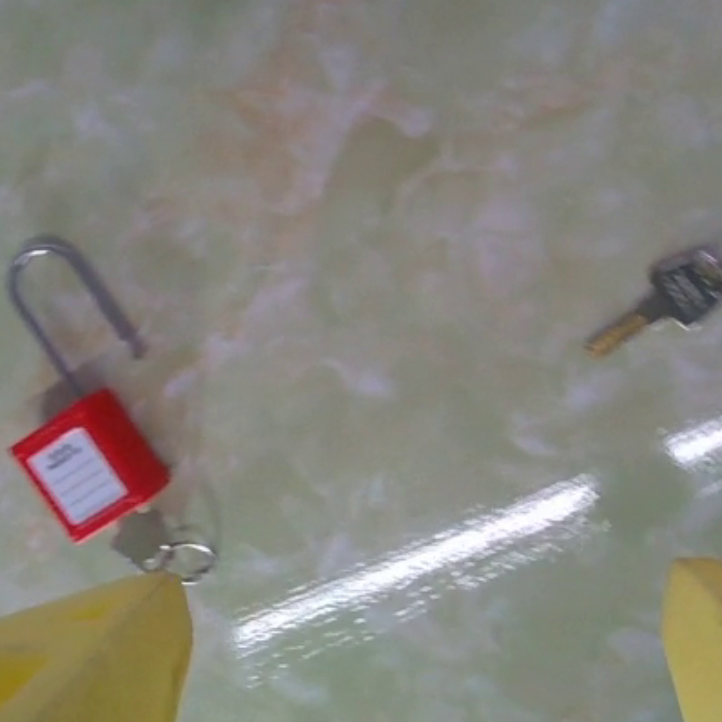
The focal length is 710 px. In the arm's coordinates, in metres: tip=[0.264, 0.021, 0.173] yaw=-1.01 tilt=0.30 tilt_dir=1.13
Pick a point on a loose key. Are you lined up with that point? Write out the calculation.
Loose key: pixel (675, 296)
Going straight down, the gripper lands at: (496, 343)
Offset right in the picture ≈ 0.060 m
Offset up in the picture ≈ 0.017 m
Picture right, in the arm's axes = (cos(yaw), sin(yaw)) = (cos(-1.01), sin(-1.01)) = (0.532, -0.847)
Picture up, in the arm's axes = (-sin(yaw), cos(yaw)) = (0.847, 0.532)
Move = offset right * picture right + offset up * picture up = 0.060 * (0.532, -0.847) + 0.017 * (0.847, 0.532) = (0.046, -0.042) m
New position = tip + move = (0.264, 0.021) + (0.046, -0.042) = (0.310, -0.021) m
Distance to move = sqrt(0.046^2 + (-0.042)^2) = 0.062 m
Lined up (within 0.02 m)? 0.062 >= 0.02, so no
